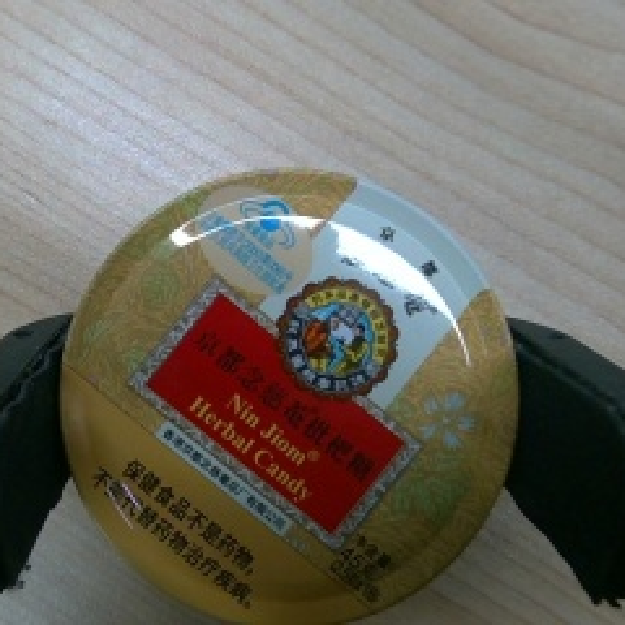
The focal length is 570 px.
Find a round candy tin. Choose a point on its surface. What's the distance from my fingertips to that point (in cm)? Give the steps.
Where the fingertips would meet: at (275, 345), depth ≈ 11.2 cm
Round candy tin: at (290, 360), depth ≈ 7.5 cm
Ahead = object depth - fingertip depth = 7.5 - 11.2 = -3.7 cm
Right of the fingertips ≈ -0.1 cm
Down from the fingertips ≈ 0.0 cm
Total distance = √(ahead² + right² + down²) = √((-3.7)² + (-0.1)² + 0.0²) = 3.7 cm
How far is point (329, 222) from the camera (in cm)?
7.5
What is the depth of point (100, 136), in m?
0.113
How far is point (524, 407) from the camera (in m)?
0.082
